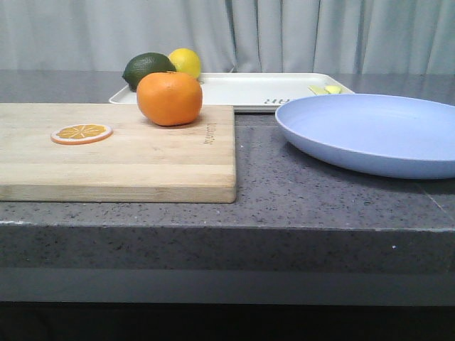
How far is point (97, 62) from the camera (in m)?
0.846
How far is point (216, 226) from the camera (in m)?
0.246
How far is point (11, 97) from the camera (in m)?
0.876
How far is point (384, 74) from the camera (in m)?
0.828
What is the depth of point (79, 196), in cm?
26.9
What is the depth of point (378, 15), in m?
0.776
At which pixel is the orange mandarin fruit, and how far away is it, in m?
(163, 98), 0.367 m
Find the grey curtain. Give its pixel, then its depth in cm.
(225, 36), 79.4 cm
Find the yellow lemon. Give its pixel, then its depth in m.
(184, 60), 0.644 m
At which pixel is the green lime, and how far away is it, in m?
(141, 65), 0.588 m
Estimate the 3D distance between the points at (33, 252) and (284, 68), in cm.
70.4
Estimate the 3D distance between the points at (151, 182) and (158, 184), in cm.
0.6
